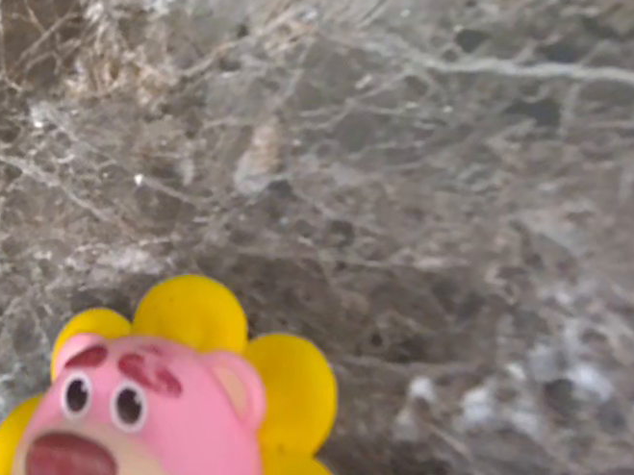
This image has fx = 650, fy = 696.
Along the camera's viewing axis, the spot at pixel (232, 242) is one hundred fourteen millimetres out.
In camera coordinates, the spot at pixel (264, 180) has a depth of one hundred fourteen millimetres.
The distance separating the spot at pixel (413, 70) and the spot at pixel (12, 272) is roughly seventy-nine millimetres.
